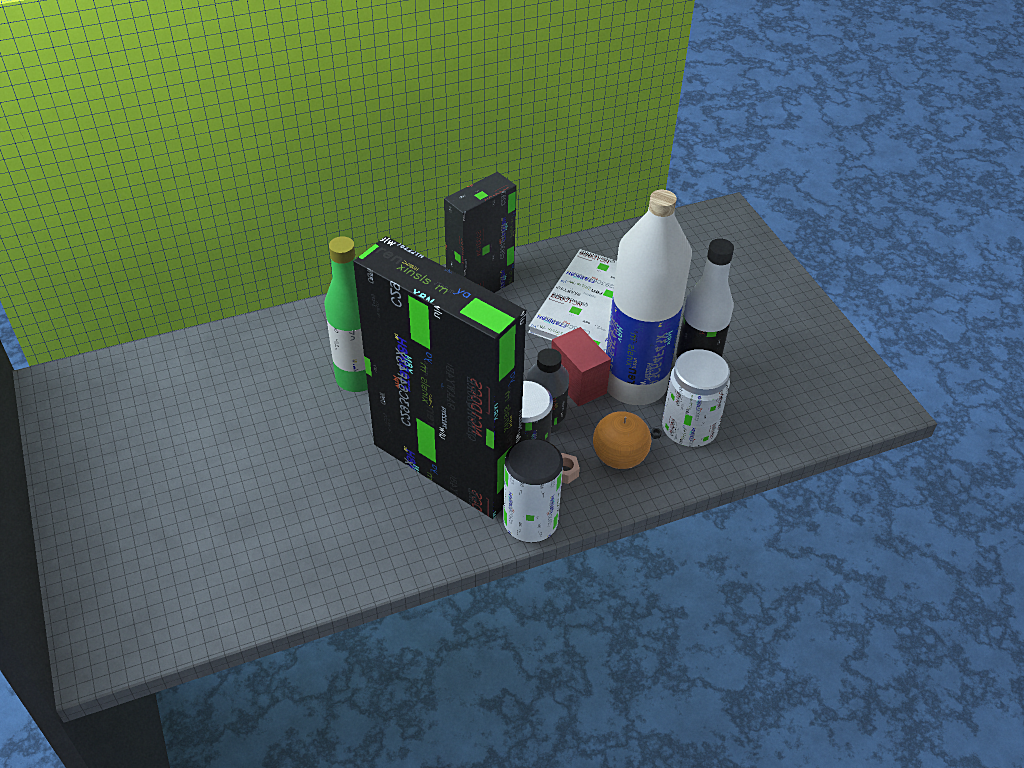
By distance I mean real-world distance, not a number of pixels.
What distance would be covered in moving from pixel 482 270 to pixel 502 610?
895mm

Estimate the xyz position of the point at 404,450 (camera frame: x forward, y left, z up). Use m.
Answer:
(1.364, 0.133, -0.083)

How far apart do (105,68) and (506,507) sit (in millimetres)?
810

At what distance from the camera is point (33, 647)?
3.711ft

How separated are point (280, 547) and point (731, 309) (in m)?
0.627

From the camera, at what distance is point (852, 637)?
2.175 m

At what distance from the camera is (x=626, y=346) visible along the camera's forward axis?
4.556 ft

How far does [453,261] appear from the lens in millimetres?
1530

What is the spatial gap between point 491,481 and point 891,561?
133.3 cm

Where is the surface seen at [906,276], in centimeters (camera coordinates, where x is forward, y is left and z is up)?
(290.2, -104.2, 28.4)

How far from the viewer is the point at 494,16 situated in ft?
5.418

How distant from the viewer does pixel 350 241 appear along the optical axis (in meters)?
1.320

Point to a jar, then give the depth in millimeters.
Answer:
[696, 398], 1342 millimeters

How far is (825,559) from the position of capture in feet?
7.538

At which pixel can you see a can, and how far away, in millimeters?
(532, 490), 1229 millimeters

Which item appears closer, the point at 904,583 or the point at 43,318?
the point at 43,318

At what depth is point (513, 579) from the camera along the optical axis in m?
2.249

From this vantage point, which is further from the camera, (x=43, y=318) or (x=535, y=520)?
(x=43, y=318)

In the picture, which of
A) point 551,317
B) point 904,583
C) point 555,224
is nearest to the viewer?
point 551,317
